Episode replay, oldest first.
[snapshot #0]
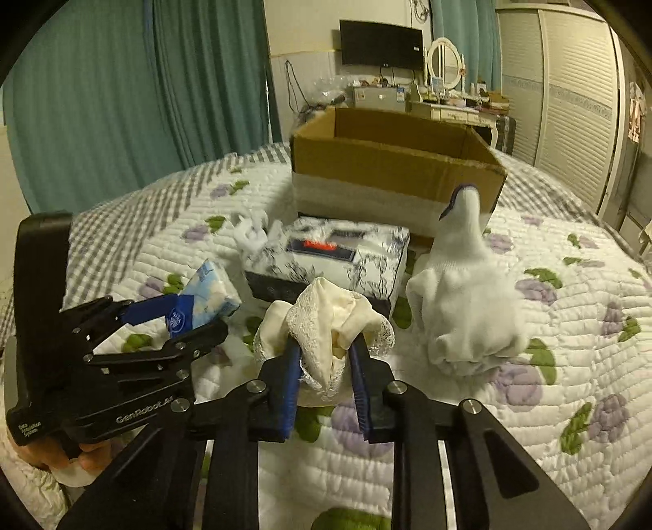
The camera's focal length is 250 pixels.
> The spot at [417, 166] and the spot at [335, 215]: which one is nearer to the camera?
spot at [417, 166]
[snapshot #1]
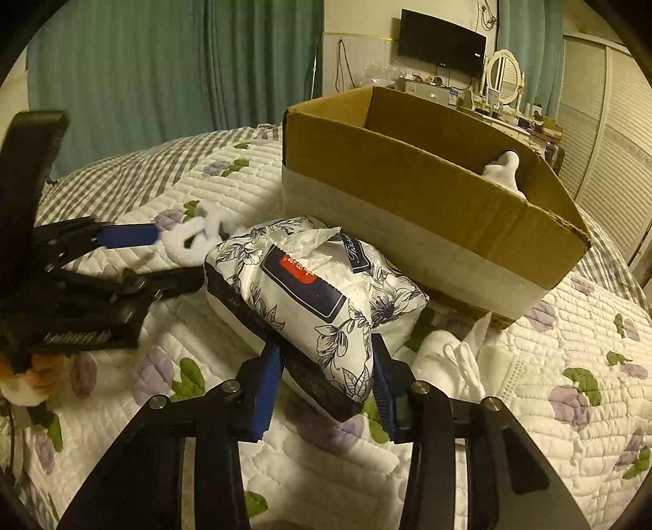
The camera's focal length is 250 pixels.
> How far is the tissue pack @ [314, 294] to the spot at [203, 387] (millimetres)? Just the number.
102
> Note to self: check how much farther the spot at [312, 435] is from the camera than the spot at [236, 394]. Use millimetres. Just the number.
41
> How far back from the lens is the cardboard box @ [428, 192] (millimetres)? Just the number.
120
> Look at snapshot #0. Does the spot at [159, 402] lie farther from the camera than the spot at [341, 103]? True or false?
False.
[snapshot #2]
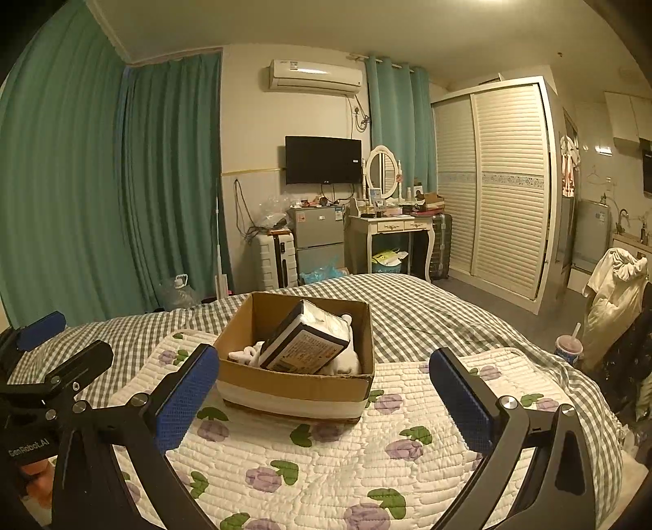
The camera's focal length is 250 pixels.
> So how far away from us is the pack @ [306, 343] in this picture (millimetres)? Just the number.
315
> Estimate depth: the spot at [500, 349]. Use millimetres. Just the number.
397
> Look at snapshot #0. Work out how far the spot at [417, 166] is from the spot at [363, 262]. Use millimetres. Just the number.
108
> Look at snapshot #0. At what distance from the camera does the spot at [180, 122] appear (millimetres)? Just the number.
1511
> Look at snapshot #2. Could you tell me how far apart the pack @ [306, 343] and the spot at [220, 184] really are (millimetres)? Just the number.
1990
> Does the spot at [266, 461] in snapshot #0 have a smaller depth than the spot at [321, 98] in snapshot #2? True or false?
True.
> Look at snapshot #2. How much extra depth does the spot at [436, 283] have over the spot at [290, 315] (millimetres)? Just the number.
2026
